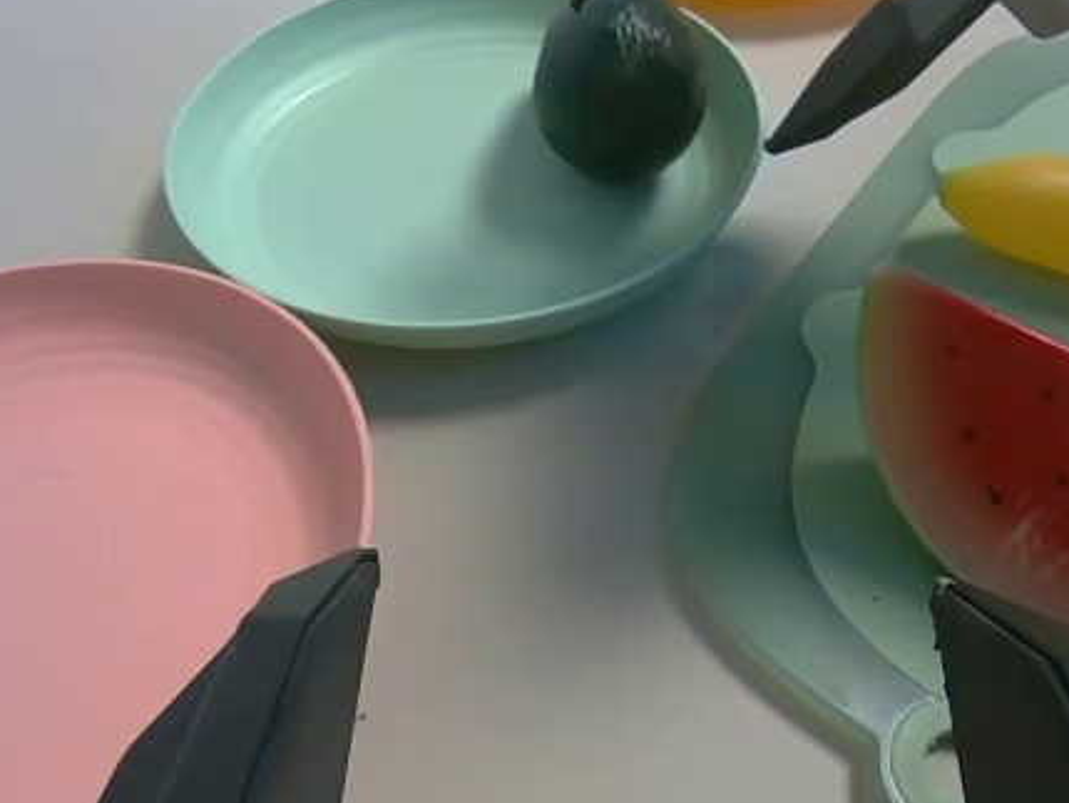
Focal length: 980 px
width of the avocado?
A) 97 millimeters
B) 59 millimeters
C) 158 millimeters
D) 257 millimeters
B) 59 millimeters
